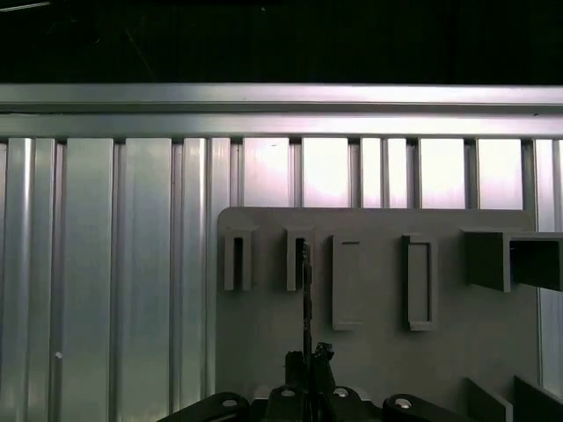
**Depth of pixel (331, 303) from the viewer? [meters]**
Around 0.222 m.

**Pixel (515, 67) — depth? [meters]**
Roughly 1.010 m.

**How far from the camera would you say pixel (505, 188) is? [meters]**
Approximately 0.233 m.

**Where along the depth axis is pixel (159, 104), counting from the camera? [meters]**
Roughly 0.229 m.

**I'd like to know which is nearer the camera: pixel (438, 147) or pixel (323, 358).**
Pixel (323, 358) is the nearer one.

